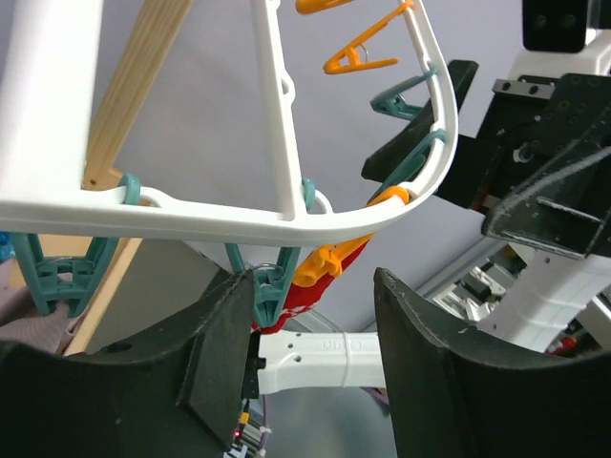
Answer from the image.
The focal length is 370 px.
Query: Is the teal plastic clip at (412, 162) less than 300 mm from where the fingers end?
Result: yes
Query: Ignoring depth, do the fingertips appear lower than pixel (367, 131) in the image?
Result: yes
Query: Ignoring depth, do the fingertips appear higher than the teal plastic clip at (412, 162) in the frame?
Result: no
